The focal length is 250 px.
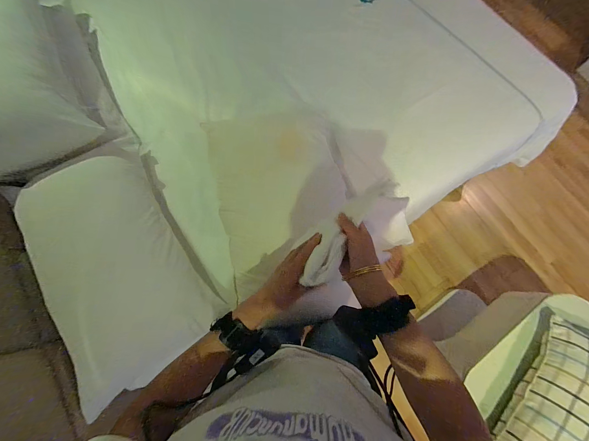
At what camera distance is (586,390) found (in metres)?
0.591

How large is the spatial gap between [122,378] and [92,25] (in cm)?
137.7

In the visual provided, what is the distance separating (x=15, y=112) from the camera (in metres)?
0.856

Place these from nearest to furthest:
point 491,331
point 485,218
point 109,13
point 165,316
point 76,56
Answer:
point 165,316
point 491,331
point 76,56
point 109,13
point 485,218

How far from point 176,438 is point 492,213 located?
1644 millimetres

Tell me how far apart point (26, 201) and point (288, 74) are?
98.5cm

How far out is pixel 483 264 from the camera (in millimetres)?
1298

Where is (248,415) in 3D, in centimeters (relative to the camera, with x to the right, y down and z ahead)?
(-4.2, 17.9, 23.1)

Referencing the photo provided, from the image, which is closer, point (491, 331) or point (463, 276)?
point (491, 331)

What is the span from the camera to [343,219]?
1.258ft

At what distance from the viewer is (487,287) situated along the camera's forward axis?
125.6 cm

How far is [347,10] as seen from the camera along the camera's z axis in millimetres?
1078

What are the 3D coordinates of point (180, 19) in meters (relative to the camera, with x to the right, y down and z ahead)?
(-0.479, -0.848, 1.059)

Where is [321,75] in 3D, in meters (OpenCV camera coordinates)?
(0.113, -0.608, 1.047)

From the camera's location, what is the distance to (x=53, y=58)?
869mm

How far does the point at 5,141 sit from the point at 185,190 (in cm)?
58.5

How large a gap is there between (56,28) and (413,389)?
4.832ft

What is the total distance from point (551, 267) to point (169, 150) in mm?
1837

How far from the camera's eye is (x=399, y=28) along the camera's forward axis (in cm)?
101.1

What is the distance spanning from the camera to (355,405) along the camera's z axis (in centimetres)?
27.7

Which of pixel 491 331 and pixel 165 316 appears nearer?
pixel 165 316

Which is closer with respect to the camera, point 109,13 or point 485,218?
point 109,13

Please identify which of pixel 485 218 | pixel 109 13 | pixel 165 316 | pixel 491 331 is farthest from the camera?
pixel 485 218
